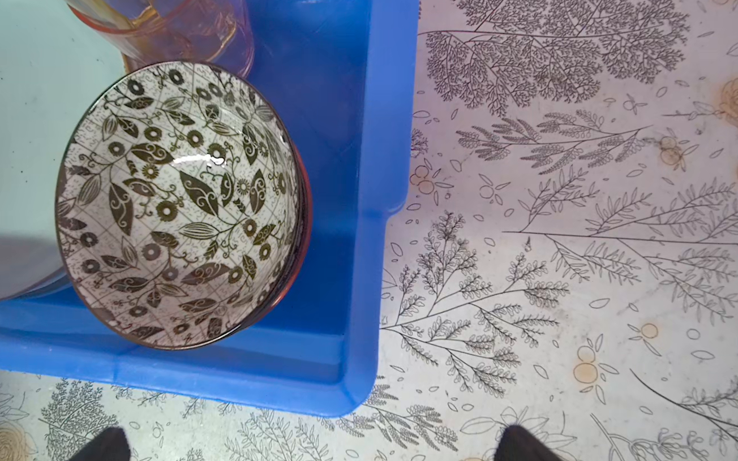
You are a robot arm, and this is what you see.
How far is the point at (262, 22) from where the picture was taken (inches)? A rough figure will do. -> Approx. 10 in
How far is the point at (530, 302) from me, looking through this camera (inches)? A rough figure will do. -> Approx. 10 in
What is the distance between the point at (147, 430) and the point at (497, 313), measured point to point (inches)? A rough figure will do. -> Approx. 9 in
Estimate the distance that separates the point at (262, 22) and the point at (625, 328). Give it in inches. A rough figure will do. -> Approx. 11 in
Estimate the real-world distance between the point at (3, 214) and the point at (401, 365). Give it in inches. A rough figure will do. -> Approx. 11 in
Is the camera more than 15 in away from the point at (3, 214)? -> Nope
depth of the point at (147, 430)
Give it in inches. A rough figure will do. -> Approx. 9 in
